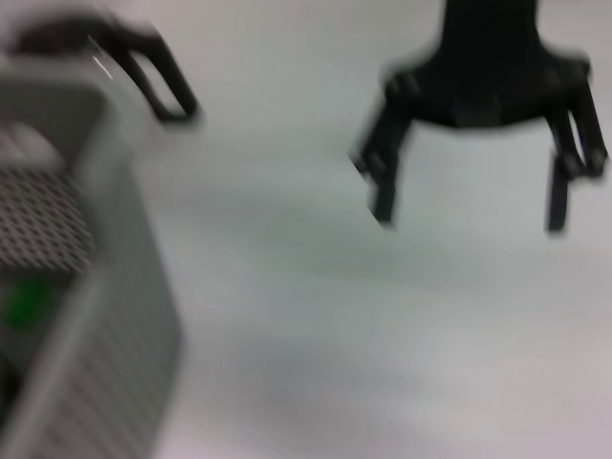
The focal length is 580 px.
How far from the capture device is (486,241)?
1.347 ft

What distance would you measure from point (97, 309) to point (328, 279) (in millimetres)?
179

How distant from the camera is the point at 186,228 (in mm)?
427

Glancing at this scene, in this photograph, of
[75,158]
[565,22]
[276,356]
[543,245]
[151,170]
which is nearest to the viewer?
[75,158]

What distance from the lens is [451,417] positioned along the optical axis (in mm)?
332

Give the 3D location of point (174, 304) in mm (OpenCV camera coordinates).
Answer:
(-80, 45, 372)

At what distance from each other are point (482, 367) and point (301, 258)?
0.448 feet

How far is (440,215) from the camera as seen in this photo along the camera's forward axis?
1.403 ft

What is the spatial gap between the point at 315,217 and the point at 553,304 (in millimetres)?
170

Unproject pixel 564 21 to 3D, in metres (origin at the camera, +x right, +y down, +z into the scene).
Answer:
(0.263, -0.210, 0.582)

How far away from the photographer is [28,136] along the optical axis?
312 mm

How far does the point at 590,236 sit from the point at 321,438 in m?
0.236

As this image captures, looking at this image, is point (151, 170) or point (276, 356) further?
point (151, 170)

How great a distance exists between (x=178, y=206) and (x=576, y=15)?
44.3 centimetres

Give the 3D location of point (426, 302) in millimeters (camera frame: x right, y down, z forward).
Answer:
(83, 45, 380)

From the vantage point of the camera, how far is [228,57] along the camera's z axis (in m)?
0.566

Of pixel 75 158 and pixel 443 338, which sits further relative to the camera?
pixel 443 338

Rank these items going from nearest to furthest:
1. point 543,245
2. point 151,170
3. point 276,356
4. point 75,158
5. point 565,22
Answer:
point 75,158 → point 276,356 → point 543,245 → point 151,170 → point 565,22

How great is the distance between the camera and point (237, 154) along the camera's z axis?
47.6 cm

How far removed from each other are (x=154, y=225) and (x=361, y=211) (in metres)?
0.153

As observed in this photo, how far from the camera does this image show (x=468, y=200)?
1.431 ft

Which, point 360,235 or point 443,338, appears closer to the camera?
point 443,338

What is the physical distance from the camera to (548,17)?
0.587 m
